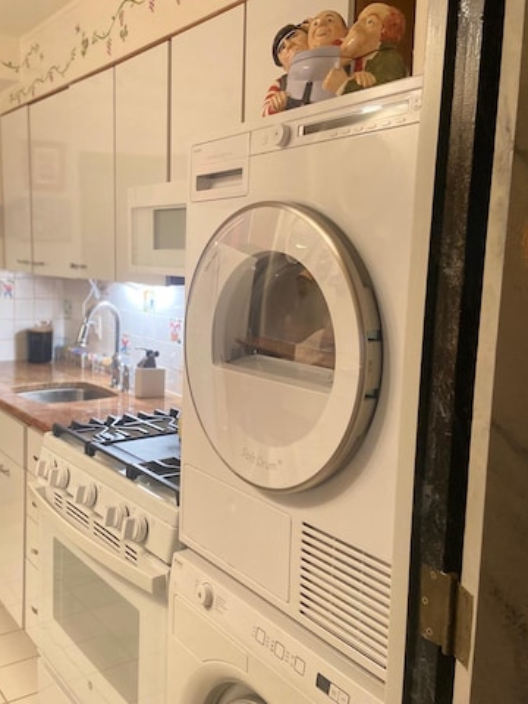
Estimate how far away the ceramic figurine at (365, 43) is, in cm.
115.8
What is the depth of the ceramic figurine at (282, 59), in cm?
133.6
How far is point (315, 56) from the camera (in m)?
1.237
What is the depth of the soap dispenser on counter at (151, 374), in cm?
266.0
